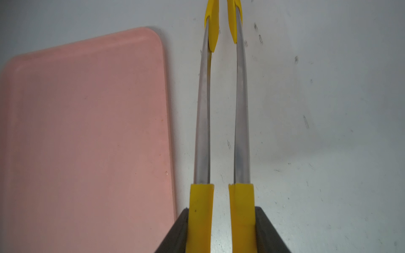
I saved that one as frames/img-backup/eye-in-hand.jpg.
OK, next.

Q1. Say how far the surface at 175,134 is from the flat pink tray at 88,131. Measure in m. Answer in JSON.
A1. {"value_m": 0.131}

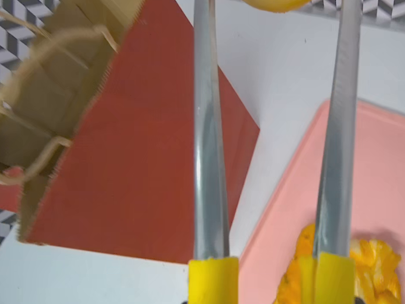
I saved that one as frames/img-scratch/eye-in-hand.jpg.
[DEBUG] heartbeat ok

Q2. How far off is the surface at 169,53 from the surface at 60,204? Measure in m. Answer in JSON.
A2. {"value_m": 0.142}

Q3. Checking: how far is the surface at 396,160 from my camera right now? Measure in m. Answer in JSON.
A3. {"value_m": 0.359}

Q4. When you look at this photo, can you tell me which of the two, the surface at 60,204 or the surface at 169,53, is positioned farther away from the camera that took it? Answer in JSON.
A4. {"value": "surface at 169,53"}

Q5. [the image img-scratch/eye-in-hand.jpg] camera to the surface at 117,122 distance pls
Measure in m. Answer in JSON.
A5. {"value_m": 0.234}

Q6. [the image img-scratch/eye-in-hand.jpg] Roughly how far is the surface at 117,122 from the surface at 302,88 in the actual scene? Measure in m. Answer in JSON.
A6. {"value_m": 0.326}

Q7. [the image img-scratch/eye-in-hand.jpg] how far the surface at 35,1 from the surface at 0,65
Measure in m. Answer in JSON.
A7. {"value_m": 0.123}

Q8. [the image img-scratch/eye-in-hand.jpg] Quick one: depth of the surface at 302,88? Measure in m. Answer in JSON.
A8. {"value_m": 0.453}

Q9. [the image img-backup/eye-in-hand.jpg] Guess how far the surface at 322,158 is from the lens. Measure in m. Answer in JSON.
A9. {"value_m": 0.170}

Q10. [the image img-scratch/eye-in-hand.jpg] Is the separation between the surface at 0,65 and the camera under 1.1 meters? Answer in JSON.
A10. {"value": true}

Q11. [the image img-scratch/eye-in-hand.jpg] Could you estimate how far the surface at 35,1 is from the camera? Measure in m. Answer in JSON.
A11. {"value_m": 0.571}

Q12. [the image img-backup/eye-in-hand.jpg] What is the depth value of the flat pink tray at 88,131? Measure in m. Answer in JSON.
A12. {"value_m": 0.205}

